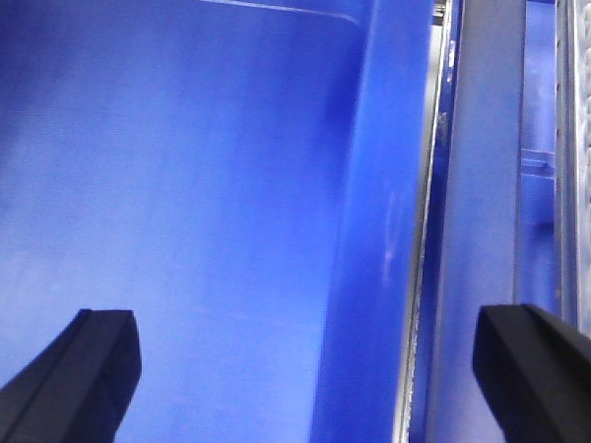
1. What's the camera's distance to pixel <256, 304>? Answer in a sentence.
The z-distance from the camera to pixel <256, 304> is 25.4cm.
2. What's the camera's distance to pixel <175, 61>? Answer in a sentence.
The z-distance from the camera to pixel <175, 61> is 29.8cm.
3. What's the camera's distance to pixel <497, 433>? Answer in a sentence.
The z-distance from the camera to pixel <497, 433> is 19.9cm.
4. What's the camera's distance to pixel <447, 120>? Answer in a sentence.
The z-distance from the camera to pixel <447, 120> is 27.6cm.
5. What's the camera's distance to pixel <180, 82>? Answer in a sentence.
The z-distance from the camera to pixel <180, 82> is 29.4cm.
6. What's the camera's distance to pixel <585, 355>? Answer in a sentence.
The z-distance from the camera to pixel <585, 355> is 8.5cm.
